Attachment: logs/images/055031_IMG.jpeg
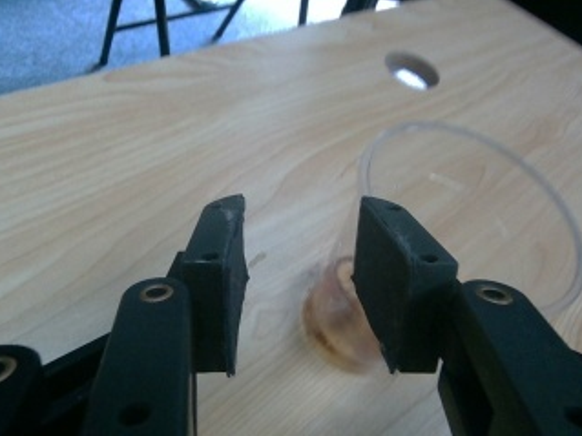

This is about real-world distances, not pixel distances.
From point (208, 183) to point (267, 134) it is 0.058m.
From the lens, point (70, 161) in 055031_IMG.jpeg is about 0.205m away.
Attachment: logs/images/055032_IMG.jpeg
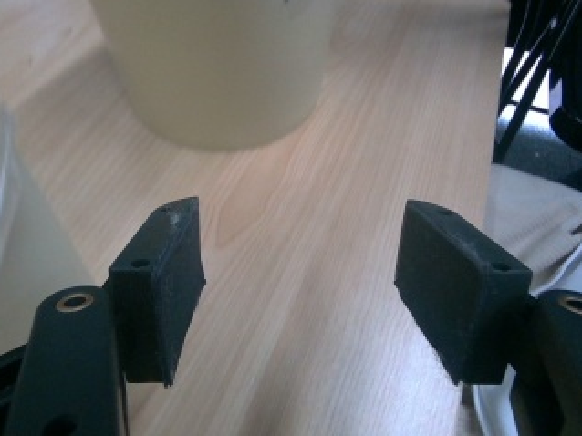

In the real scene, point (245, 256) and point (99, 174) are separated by 0.107m, point to point.
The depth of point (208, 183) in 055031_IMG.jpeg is 0.220m.
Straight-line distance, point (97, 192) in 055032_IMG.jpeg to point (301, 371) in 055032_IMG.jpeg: 0.152m.
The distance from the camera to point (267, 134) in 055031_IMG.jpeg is 0.254m.
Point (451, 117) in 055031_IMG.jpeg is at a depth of 0.316m.
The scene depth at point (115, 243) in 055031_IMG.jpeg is 0.185m.
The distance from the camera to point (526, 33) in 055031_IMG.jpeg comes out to 0.443m.
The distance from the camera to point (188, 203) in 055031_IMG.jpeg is 0.209m.
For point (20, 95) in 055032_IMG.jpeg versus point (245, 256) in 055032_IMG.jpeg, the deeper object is point (20, 95) in 055032_IMG.jpeg.
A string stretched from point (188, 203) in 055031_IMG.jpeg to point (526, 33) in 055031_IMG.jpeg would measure 0.433m.
